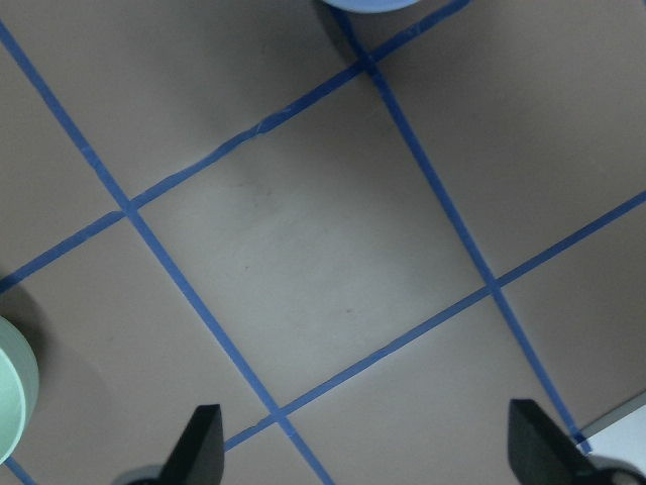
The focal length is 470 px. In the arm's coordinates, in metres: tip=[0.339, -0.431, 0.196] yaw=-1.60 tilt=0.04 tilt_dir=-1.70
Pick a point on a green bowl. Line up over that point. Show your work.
Green bowl: pixel (18, 369)
Going straight down, the gripper lands at: (331, 285)
Offset right in the image ≈ -0.238 m
Offset up in the image ≈ -0.052 m
Image right, in the arm's axes = (cos(yaw), sin(yaw)) = (cos(-1.60), sin(-1.60)) = (-0.029, -1.000)
Image up, in the arm's axes = (-sin(yaw), cos(yaw)) = (1.000, -0.029)
Move = offset right × image right + offset up × image up = -0.238 × (-0.029, -1.000) + (-0.052) × (1.000, -0.029) = (-0.045, 0.240) m
New position = tip + move = (0.339, -0.431) + (-0.045, 0.240) = (0.294, -0.191) m
Distance to move = √((-0.045)² + 0.240²) = 0.244 m
Lined up already (within 0.02 m)? 0.244 ≥ 0.02, so no
